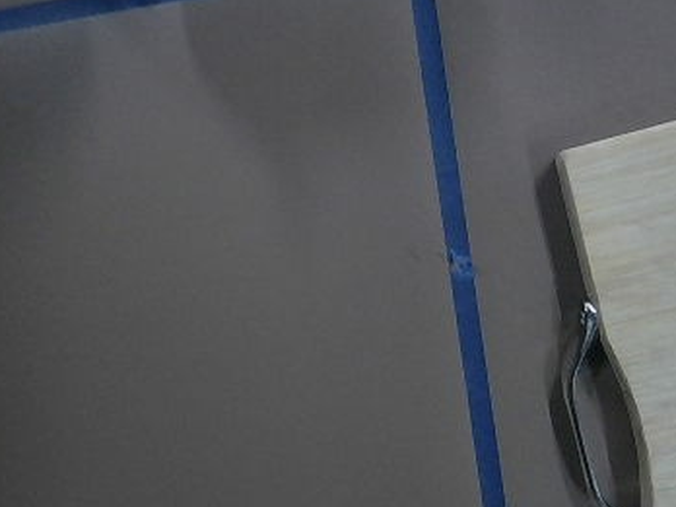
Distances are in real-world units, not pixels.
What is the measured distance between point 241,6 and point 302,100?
4.7cm

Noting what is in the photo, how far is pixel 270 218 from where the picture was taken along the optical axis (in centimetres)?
38.8

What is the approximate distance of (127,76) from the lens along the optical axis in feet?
1.282

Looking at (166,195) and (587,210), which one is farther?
(166,195)

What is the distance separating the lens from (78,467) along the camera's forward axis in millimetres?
401

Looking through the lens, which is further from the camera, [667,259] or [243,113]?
[243,113]

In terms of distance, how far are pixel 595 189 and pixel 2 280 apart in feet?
0.841

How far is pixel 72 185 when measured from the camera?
395 mm

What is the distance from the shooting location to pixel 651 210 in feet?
1.181

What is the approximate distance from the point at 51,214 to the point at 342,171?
0.423ft

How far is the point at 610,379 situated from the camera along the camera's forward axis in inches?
14.87

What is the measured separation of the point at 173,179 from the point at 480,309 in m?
0.143

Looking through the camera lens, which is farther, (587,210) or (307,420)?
(307,420)

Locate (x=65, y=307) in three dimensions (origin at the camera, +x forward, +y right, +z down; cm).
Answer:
(39.8, -12.0, 2.4)

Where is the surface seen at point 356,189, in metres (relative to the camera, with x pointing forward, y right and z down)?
(0.383, 0.008, -0.027)

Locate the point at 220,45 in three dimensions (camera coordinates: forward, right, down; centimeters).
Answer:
(38.6, -5.0, -8.8)

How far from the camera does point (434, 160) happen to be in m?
0.380

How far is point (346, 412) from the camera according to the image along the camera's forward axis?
1.275ft

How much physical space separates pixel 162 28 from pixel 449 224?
148 millimetres

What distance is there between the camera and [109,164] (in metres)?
0.393

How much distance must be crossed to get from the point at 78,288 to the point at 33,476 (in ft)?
0.288
